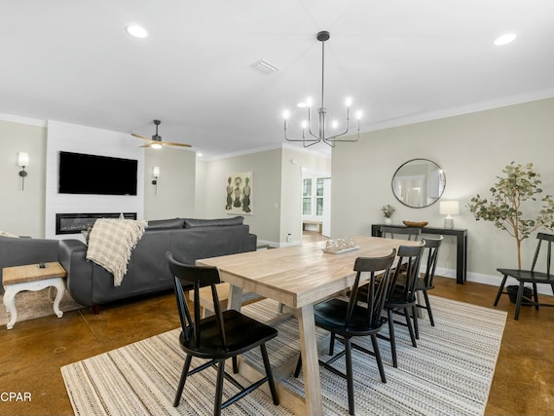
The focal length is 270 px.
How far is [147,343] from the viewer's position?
7.10 ft

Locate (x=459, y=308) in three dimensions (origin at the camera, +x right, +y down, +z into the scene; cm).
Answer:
(198, 109, 300)

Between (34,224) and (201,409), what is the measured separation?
5575 millimetres

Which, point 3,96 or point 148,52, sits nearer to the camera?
point 148,52

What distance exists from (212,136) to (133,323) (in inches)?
180

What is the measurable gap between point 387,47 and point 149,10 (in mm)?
2137

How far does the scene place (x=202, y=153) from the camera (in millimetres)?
8096

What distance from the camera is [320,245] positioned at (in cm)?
258

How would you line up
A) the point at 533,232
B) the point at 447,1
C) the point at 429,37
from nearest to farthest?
the point at 447,1 < the point at 429,37 < the point at 533,232

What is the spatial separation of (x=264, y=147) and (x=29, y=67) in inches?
189

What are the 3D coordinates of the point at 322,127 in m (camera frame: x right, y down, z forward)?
(0.50, -0.88, 2.97)

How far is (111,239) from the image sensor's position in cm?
269

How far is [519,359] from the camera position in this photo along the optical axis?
203cm

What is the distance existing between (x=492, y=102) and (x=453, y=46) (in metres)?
1.87

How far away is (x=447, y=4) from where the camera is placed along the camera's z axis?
82.2 inches

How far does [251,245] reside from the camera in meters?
4.26

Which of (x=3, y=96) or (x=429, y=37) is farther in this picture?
(x=3, y=96)

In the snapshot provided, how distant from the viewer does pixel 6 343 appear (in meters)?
2.09

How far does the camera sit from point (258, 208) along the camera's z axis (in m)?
7.38

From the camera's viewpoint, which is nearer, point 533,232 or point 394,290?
point 394,290

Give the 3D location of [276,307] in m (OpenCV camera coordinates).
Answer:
(-0.01, 1.09, 2.98)

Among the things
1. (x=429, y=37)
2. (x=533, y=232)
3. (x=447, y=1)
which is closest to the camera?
(x=447, y=1)

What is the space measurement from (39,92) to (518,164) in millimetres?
6688
